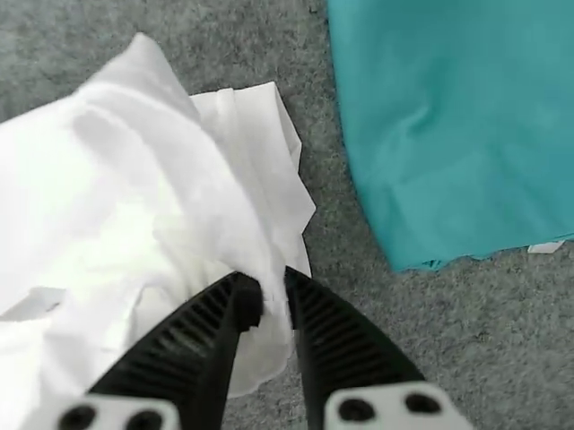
From the lens, the teal shirt near 448,117 is about 19 centimetres away.
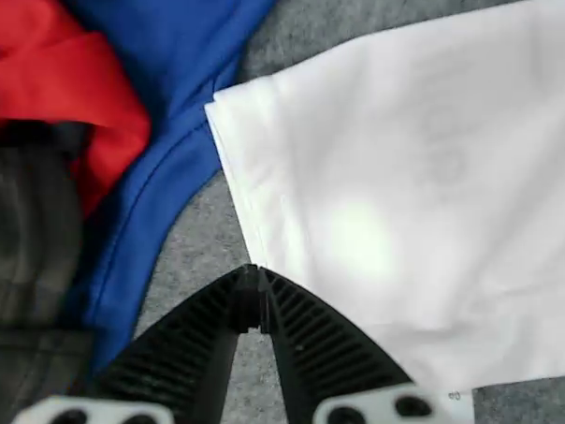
From the lens, the point at 349,327 is about 10 centimetres away.
